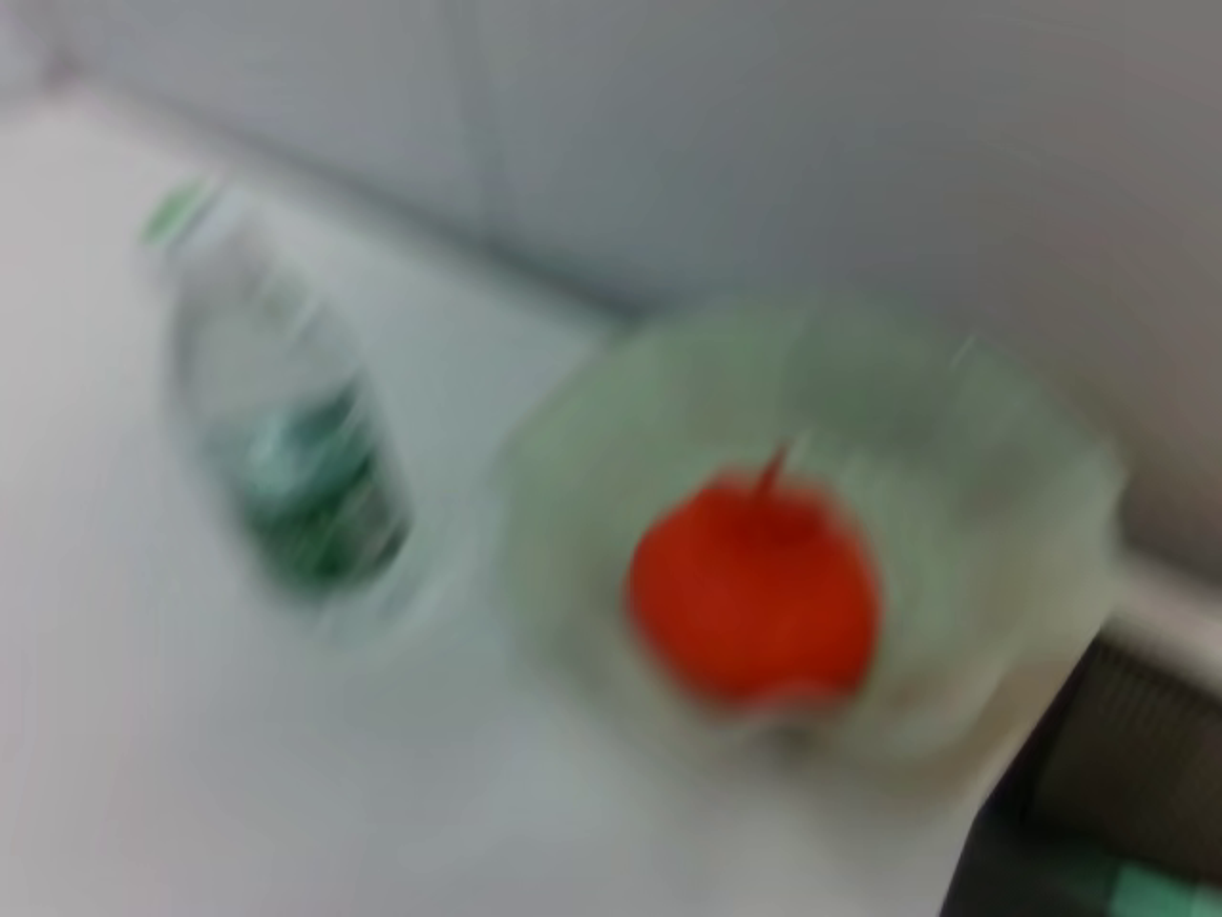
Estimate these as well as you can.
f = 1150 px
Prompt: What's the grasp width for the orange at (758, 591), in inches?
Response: 3.0

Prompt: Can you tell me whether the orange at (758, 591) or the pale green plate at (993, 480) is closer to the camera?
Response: orange

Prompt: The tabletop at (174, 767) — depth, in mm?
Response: 401

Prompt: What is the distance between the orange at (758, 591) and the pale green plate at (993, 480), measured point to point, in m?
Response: 0.121

